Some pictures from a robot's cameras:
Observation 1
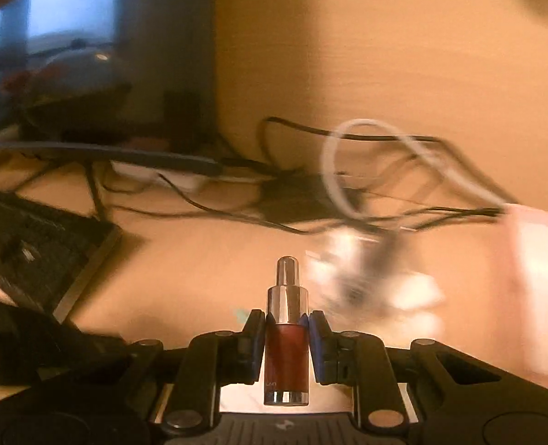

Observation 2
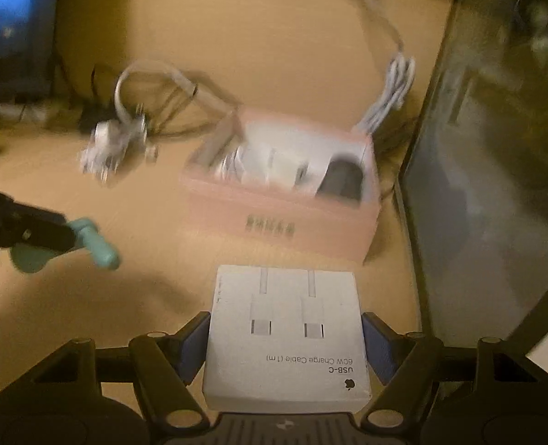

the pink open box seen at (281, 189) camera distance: 0.316 m.
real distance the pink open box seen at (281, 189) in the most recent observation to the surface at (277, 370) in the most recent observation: 0.223 m.
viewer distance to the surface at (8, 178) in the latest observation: 0.383 m.
